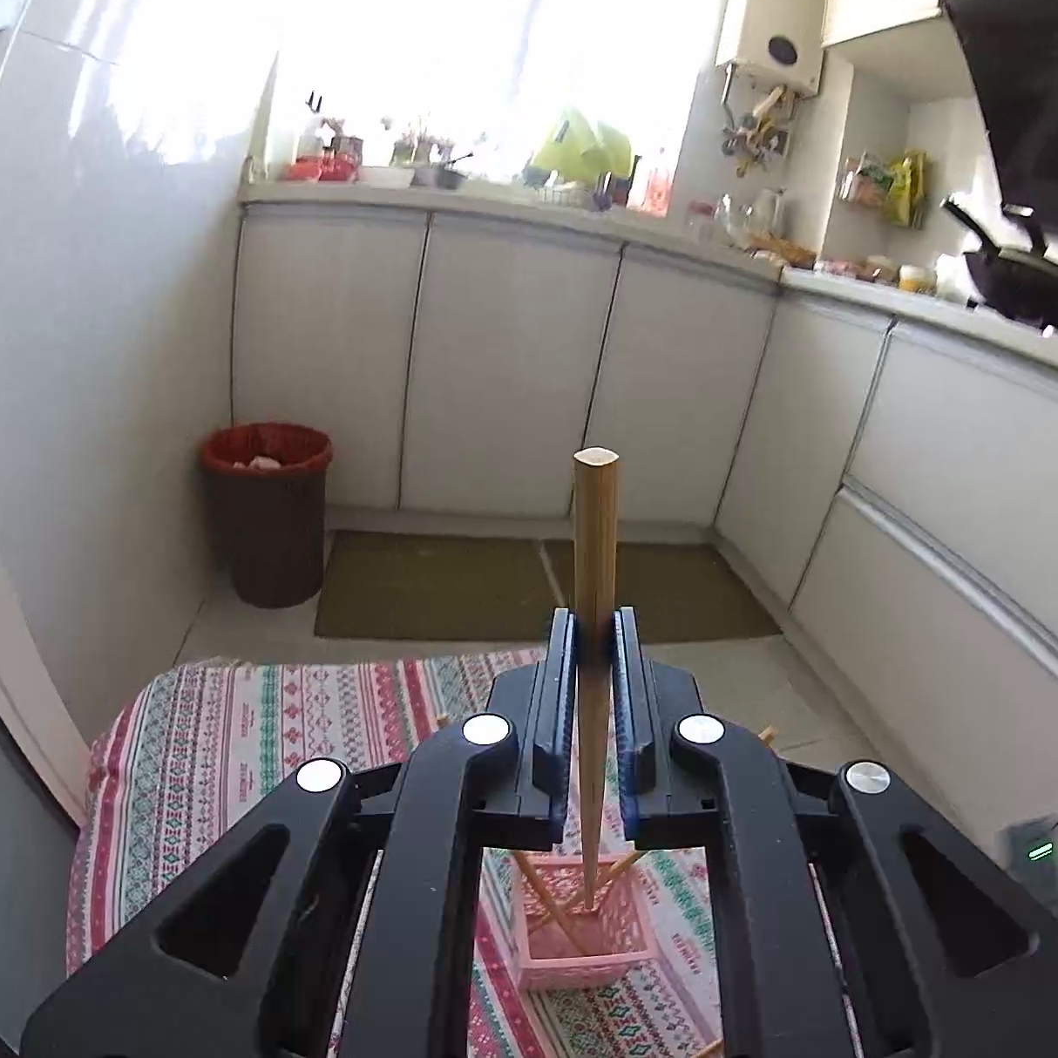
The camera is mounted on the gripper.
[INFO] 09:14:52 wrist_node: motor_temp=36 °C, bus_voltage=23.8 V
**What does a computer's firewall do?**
A firewall monitors network traffic and blocks connections that its rules don't allow.

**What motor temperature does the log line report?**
The log line reports a motor temperature of 36 °C.

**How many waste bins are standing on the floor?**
There is one waste bin on the floor.

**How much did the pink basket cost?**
I can't tell what the pink basket cost from a photo.

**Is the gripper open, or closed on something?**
Closed on a wooden stick

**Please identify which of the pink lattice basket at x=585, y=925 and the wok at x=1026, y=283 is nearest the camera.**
pink lattice basket

